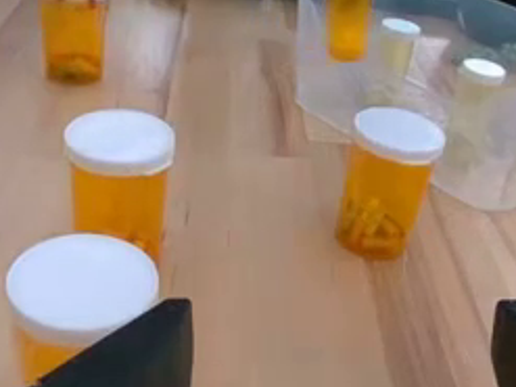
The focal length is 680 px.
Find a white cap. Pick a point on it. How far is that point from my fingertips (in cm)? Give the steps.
Where the fingertips would meet: pixel (356, 324), depth ≈ 10.9 cm
White cap: pixel (118, 139), depth ≈ 28.9 cm
Ahead = object depth - fingertip depth = 28.9 - 10.9 = 18.0 cm
Right of the fingertips ≈ -8.4 cm
Down from the fingertips ≈ -4.8 cm
Distance = √(ahead² + right² + down²) = √(18.0² + (-8.4)² + (-4.8)²) = 20.4 cm
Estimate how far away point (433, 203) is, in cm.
40.9
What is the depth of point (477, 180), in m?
0.41
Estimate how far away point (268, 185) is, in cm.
40.1
